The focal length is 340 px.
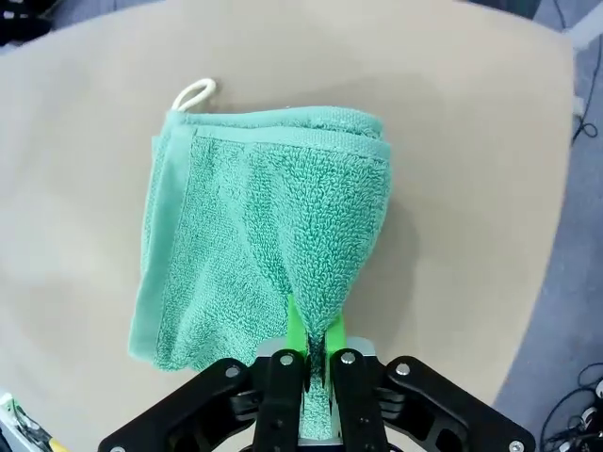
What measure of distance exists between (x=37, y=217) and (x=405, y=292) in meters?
0.369

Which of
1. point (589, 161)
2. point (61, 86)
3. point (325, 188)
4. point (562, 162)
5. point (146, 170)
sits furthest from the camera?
point (589, 161)

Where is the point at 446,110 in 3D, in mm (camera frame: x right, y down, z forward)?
(83, -71, 178)

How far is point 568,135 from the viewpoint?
15.7cm

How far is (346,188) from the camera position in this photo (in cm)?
11.4

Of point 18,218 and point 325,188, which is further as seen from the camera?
point 18,218

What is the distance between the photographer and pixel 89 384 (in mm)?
308

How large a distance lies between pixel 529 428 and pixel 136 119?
1.602m

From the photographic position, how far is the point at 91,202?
0.261 metres

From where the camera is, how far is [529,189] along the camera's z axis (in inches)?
6.68

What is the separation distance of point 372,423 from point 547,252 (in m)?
0.165

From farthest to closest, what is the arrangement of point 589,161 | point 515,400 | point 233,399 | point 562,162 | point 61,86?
point 515,400, point 589,161, point 61,86, point 562,162, point 233,399

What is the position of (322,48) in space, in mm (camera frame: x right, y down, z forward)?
(12, -115, 191)

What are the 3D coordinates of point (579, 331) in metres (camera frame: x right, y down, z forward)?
(1.026, 0.368, 0.923)

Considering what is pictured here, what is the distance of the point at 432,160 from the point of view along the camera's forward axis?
18.4 centimetres

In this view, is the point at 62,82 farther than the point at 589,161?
No

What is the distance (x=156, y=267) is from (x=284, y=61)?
0.487 ft

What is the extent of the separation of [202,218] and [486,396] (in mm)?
217

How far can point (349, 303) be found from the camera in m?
0.211

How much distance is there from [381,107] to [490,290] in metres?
0.128

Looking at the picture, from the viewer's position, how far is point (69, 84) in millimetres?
255

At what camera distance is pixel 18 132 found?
0.952 feet

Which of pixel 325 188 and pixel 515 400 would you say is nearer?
pixel 325 188
